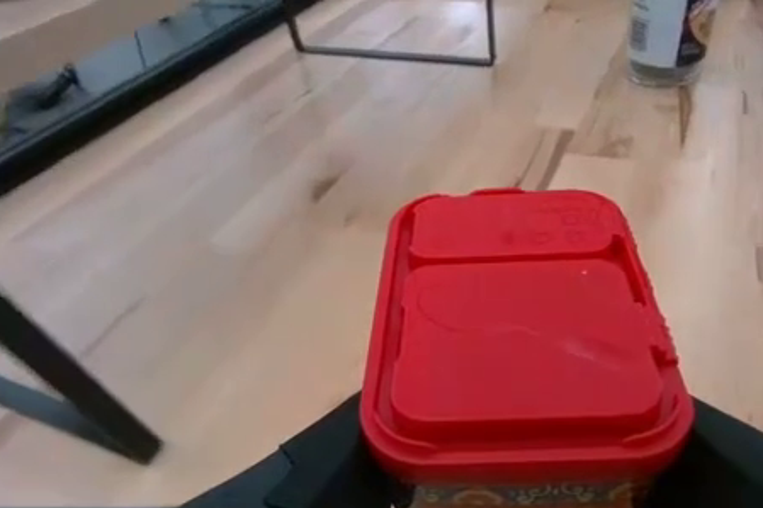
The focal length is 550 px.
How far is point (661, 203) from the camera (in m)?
0.312
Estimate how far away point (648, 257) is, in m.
0.280
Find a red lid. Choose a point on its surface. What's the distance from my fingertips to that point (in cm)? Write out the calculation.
Where the fingertips would meet: pixel (512, 407), depth ≈ 11.0 cm
Red lid: pixel (522, 388), depth ≈ 7.3 cm
Forward = object depth − fingertip depth = 7.3 − 11.0 = -3.7 cm
Right of the fingertips ≈ -0.2 cm
Down from the fingertips ≈ -0.9 cm
Distance = √(forward² + right² + down²) = √((-3.7)² + (-0.2)² + (-0.9)²) = 3.8 cm
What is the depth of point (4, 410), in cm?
24.4
